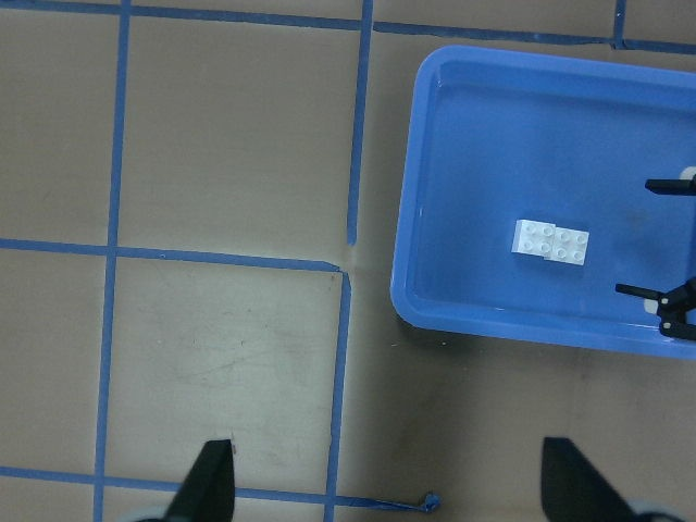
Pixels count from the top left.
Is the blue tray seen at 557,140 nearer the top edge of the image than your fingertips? yes
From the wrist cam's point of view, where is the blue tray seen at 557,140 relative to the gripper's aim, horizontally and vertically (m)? right: 0.189, up: 0.139
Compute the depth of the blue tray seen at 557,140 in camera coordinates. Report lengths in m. 0.498
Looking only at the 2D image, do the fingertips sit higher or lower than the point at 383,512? higher
